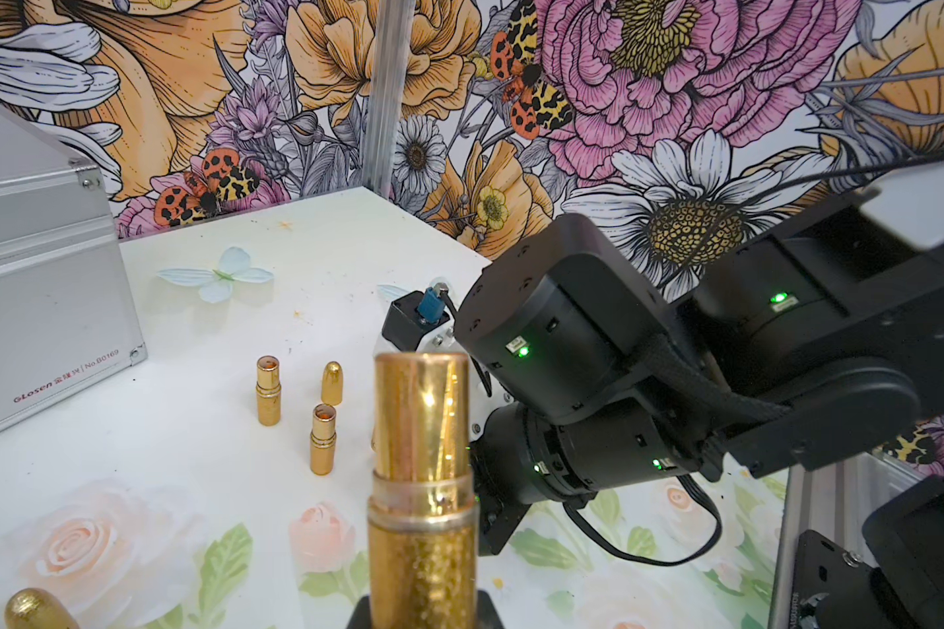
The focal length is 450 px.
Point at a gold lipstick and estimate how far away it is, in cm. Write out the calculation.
Position in the image: (421, 509)
Opposite edges: (368, 547), (476, 545)
Apparent size = sqrt((476 - 368)**2 + (547 - 545)**2) = 108 px
Physical size ~ 1.8 cm
Distance from the camera = focal length * physical size / apparent size = 450 * 1.8 / 108 = 7.5 cm
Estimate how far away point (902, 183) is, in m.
0.164
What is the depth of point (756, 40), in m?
0.449
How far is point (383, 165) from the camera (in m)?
0.826
